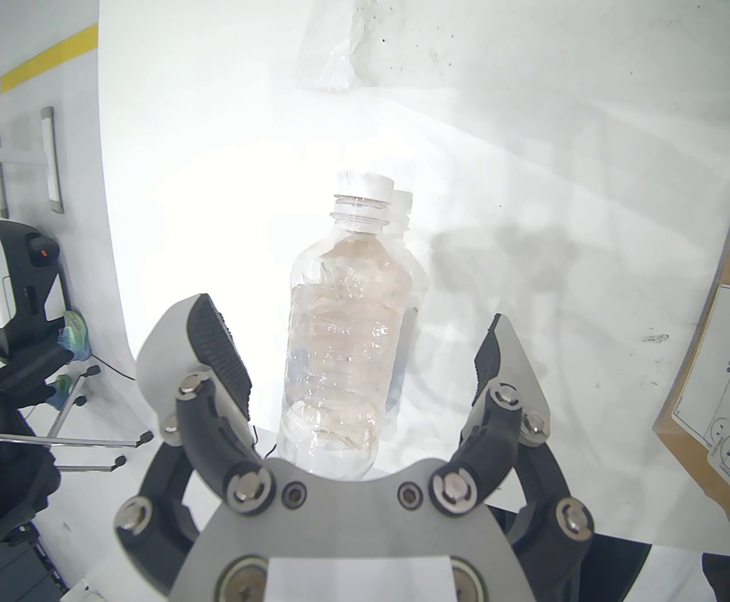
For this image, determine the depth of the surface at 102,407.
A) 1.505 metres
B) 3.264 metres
A
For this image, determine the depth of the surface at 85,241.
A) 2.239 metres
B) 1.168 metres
B
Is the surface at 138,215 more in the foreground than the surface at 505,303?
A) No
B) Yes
A
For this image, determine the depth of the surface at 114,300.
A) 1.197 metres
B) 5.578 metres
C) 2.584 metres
A
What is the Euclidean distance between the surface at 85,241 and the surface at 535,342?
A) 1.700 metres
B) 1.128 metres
A
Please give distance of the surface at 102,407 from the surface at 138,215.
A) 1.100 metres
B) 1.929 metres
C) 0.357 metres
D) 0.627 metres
B
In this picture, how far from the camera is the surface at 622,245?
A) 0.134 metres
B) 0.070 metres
A
